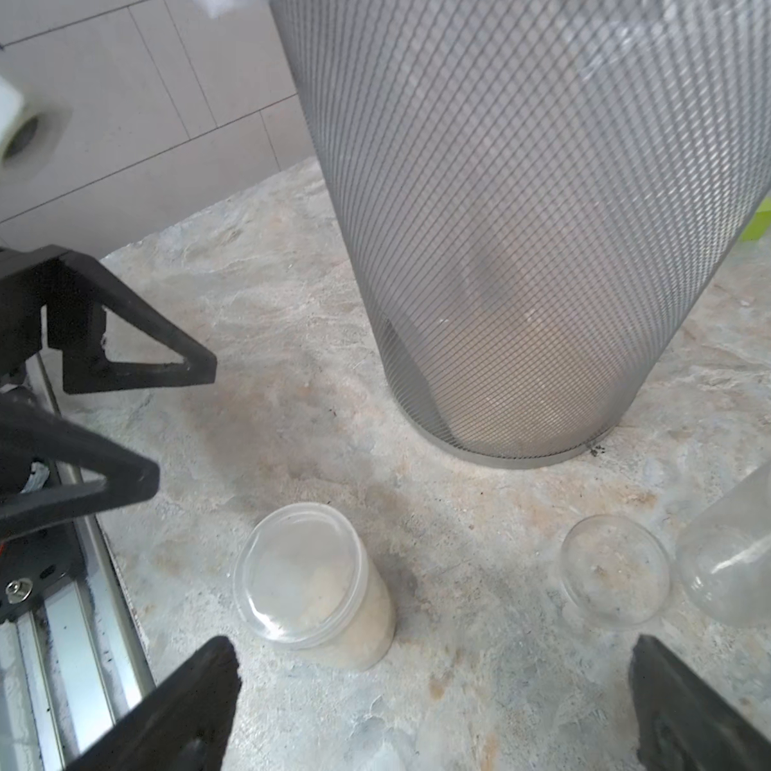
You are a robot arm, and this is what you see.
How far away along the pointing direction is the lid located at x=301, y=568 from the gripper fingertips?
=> 0.073m forward.
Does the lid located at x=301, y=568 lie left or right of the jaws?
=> Looks like left.
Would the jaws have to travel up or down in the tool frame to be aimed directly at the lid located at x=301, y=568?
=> Go down.
